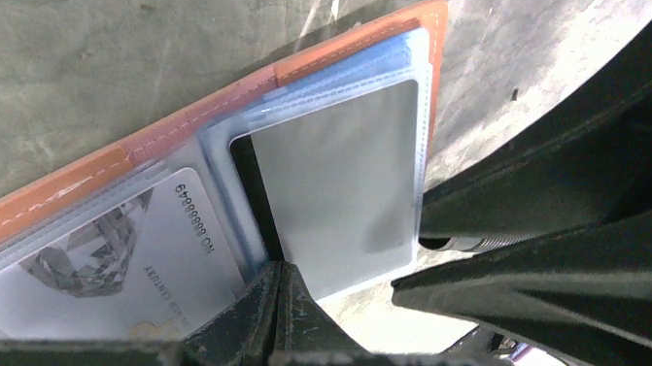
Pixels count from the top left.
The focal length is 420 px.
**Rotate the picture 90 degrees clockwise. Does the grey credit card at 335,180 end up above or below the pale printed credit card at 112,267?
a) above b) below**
b

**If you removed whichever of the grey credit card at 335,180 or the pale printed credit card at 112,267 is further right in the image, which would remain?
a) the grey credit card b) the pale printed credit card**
b

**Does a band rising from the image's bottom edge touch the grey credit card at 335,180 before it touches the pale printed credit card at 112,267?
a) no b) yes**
a

